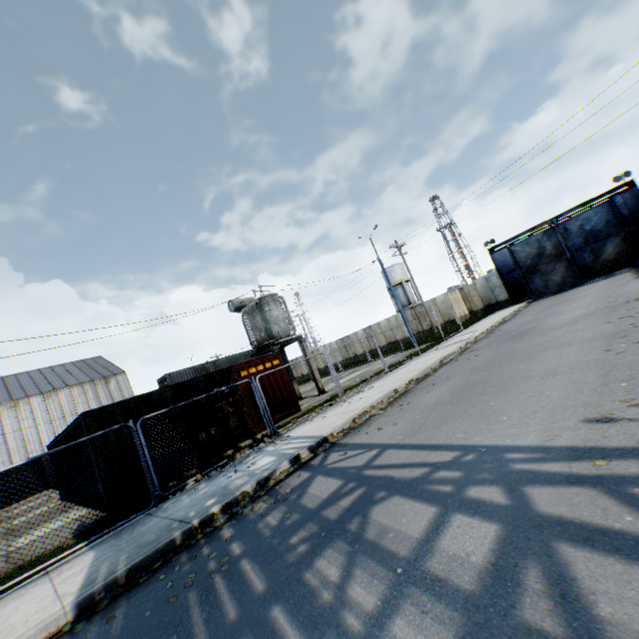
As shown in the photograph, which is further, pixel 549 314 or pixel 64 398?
pixel 64 398

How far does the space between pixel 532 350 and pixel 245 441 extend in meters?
10.5

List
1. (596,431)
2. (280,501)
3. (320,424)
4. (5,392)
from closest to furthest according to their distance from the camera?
(596,431) < (280,501) < (320,424) < (5,392)

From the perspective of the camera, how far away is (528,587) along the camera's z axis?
2314 mm

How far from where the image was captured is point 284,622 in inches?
114

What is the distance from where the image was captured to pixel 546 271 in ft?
95.5

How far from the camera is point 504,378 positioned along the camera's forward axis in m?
7.87

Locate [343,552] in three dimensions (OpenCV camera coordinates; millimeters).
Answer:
(272, 2592, 3553)

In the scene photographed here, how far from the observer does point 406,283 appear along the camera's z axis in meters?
55.3

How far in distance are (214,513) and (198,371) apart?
2799cm

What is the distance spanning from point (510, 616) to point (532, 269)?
112ft

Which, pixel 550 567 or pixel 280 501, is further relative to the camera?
pixel 280 501

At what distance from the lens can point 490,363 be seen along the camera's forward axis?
10.2m

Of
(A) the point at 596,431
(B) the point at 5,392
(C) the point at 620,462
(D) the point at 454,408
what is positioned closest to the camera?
(C) the point at 620,462

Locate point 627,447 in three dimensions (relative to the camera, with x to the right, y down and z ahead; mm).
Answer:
(3314, 1380, 3438)

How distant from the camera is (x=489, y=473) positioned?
13.0 feet

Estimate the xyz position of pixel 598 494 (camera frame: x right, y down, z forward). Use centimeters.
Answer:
(256, 161, 294)

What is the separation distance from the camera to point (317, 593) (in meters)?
3.09

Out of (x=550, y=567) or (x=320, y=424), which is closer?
(x=550, y=567)

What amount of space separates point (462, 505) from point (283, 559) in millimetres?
2228

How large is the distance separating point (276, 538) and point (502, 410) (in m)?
4.43

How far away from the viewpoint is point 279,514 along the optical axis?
17.0ft

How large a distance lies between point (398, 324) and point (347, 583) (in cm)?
3431
